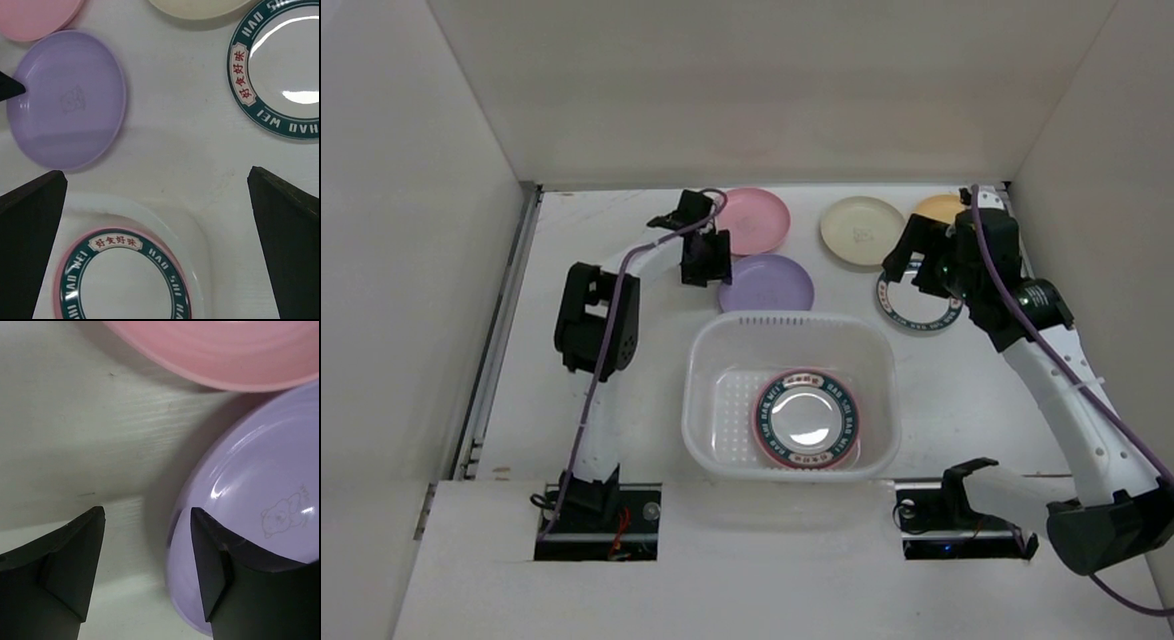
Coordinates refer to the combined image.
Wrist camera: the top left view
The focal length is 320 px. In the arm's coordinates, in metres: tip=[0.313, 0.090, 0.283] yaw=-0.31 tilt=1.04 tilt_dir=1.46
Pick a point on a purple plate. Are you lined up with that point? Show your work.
Purple plate: at (67, 97)
Going straight down, the gripper lands at: (233, 174)
Gap right in the picture ≈ -0.236 m
Gap up in the picture ≈ 0.117 m
Picture right, in the arm's axes = (cos(yaw), sin(yaw)) = (cos(-0.31), sin(-0.31)) = (0.952, -0.305)
Picture up, in the arm's axes = (-sin(yaw), cos(yaw)) = (0.305, 0.952)
Move = gap right * picture right + gap up * picture up = -0.236 * (0.952, -0.305) + 0.117 * (0.305, 0.952) = (-0.189, 0.183) m
Goal = tip + move = (0.313, 0.090) + (-0.189, 0.183) = (0.124, 0.273) m
Distance to move = sqrt((-0.189)^2 + 0.183^2) = 0.263 m
Lined up (within 0.02 m)? 0.263 >= 0.02, so no
